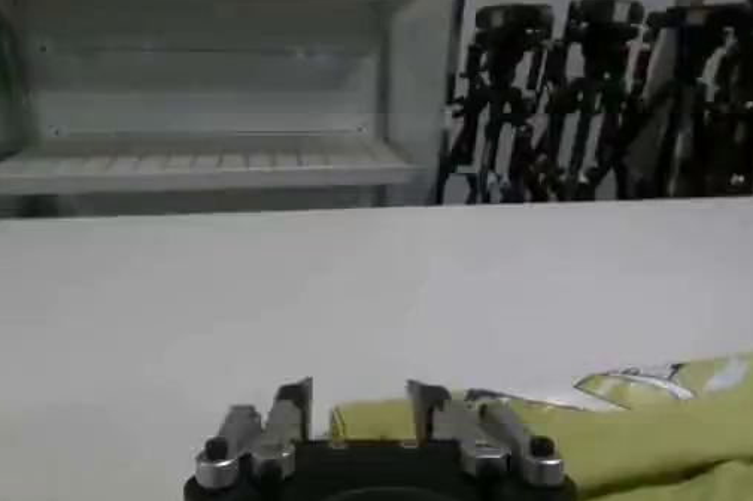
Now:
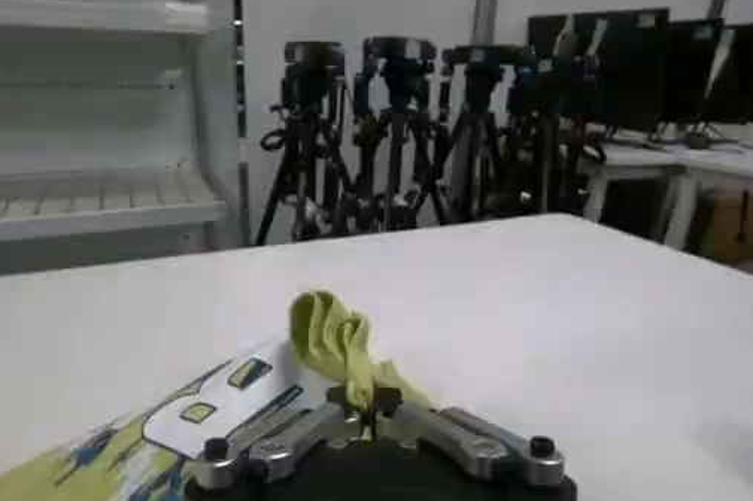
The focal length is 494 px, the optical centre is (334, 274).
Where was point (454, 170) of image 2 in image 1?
[645, 147]
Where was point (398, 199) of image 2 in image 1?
[579, 174]
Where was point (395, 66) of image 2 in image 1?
[598, 30]
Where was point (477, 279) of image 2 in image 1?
[739, 253]
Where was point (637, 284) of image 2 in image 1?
out of view
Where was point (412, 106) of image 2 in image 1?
[607, 76]
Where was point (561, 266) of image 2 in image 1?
out of view
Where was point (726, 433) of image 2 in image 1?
out of view
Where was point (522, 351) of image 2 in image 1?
out of view
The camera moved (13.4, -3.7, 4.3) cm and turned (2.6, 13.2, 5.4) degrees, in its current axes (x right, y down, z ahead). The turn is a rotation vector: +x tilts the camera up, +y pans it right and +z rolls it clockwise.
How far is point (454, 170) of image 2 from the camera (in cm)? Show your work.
Same point in image 1: (645, 147)
Lens distortion: small
Corrected for the turn = (645, 147) rotated by (-2.6, -13.2, -5.4) degrees = (491, 162)
Shift in x = 491 - 454 = 37 px
Pixels from centre = 491 - 334 = 157 px
Depth = (focal length × move right - pixels from centre × move ahead) / shift = (494 × 13.4 - 157 × 4.3) / 37 = (6619.6 - 675.1) / 37 = 5944.5 / 37 = 160.7 cm
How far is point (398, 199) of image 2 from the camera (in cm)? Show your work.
Same point in image 1: (579, 174)
Lens distortion: small
Corrected for the turn = (579, 174) rotated by (-2.6, -13.2, -5.4) degrees = (440, 188)
Shift in x = 440 - 398 = 42 px
Pixels from centre = 440 - 334 = 106 px
Depth = (focal length × move right - pixels from centre × move ahead) / shift = (494 × 13.4 - 106 × 4.3) / 42 = (6619.6 - 455.8) / 42 = 6163.8 / 42 = 146.8 cm
